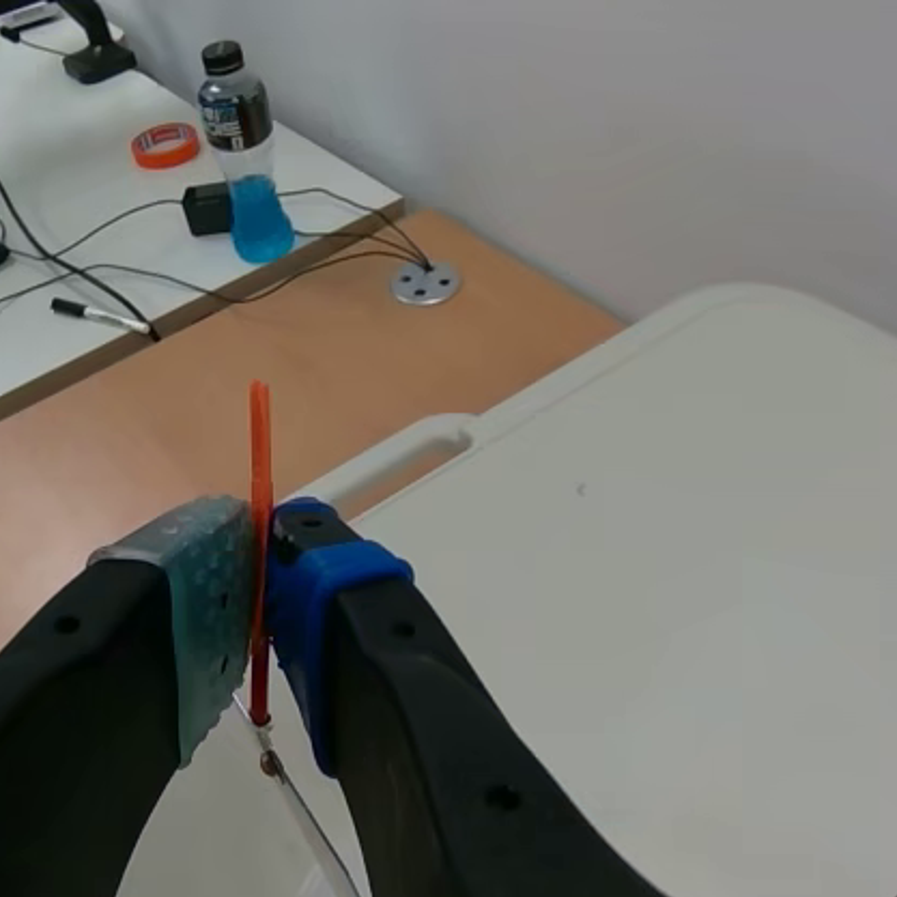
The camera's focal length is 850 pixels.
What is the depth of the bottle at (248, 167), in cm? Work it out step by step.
Actual size ≈ 22.7 cm
Endpoints: (219, 41), (270, 261)
Size in pixels = √((270 - 219)² + (261 - 41)²) = 226 px
Distance from the camera = focal length × actual size / size in pixels = 850 × 22.7 / 226 = 85.4 cm
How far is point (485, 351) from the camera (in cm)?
81.7
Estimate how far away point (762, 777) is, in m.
0.318
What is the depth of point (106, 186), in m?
1.101
